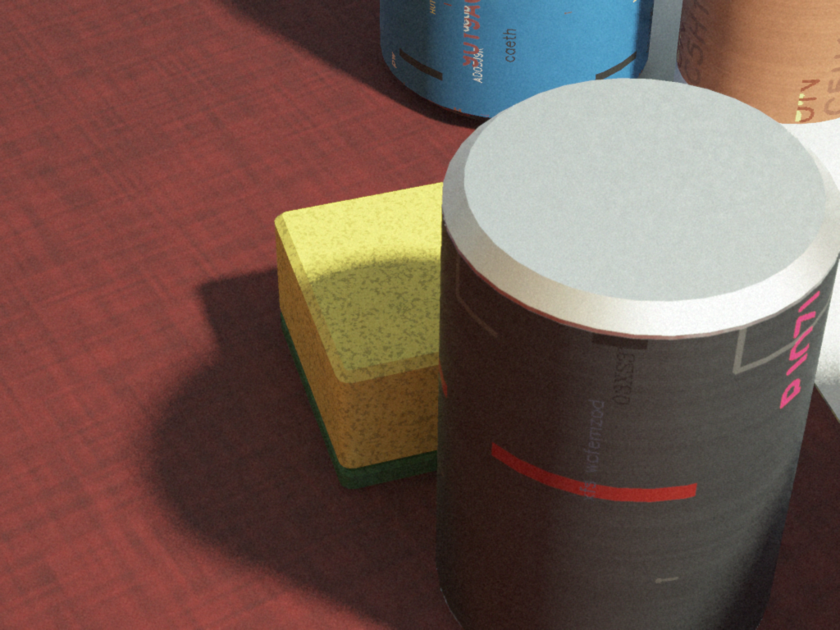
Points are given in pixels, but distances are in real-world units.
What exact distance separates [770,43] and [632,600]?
193mm

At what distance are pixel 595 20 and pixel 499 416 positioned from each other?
19.9 centimetres

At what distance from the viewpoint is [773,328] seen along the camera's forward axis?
0.321 metres

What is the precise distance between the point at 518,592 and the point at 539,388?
0.190ft

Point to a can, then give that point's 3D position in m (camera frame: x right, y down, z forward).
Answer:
(626, 357), at (0.035, 0.007, 0.317)

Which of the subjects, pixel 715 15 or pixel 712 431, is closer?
pixel 712 431

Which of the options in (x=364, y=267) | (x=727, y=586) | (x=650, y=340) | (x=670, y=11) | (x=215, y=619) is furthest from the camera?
(x=670, y=11)

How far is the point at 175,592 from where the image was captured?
0.407 meters

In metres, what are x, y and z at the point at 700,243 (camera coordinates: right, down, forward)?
(0.049, -0.013, 0.325)

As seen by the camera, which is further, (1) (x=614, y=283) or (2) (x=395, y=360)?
(2) (x=395, y=360)

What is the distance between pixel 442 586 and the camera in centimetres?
40.0

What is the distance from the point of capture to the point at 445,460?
0.373 metres

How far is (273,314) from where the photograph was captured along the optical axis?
47.5 cm

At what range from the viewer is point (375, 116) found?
21.20 inches

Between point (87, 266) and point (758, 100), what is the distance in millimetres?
188

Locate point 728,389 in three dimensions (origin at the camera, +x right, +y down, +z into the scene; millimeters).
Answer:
(54, 13, 325)

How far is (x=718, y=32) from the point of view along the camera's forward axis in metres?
0.502

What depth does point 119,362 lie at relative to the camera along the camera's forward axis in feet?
1.513
